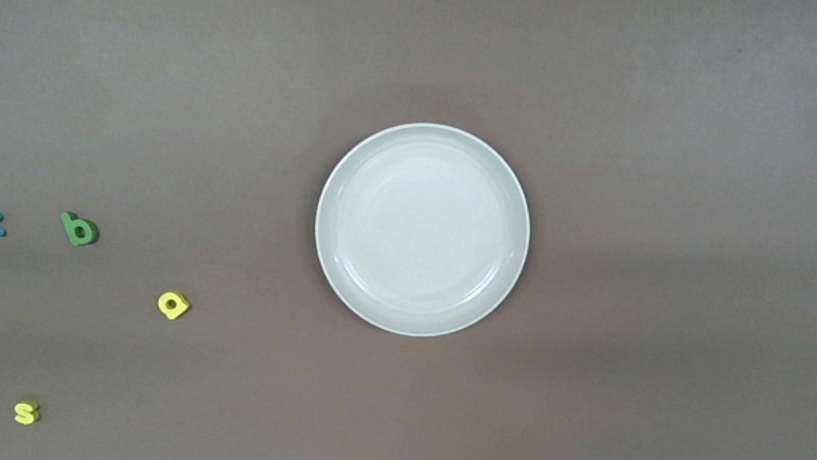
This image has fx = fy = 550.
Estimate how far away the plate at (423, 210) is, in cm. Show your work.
Physical size ~ 19.8 cm
Edge pixels: (315, 230), (529, 230)
Size in the image = 529 - 315 = 214 px
Depth = focal length * physical size / size in the image = 550 * 19.8 / 214 = 50.9 cm
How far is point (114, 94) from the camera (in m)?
0.49
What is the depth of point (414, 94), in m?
0.49
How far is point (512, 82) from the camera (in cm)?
48.8
